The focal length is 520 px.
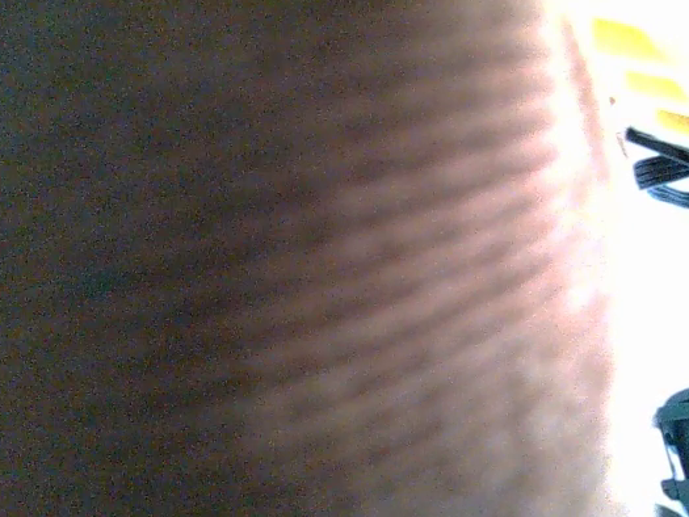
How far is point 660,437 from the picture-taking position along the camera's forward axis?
357 millimetres

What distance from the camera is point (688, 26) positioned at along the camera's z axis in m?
0.054

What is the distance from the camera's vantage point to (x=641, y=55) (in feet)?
0.186

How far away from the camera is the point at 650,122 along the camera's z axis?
6.8 cm

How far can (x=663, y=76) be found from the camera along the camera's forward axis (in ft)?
0.193

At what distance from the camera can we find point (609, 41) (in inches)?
2.20

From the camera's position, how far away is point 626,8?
0.053 meters

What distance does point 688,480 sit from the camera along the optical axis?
1.079ft
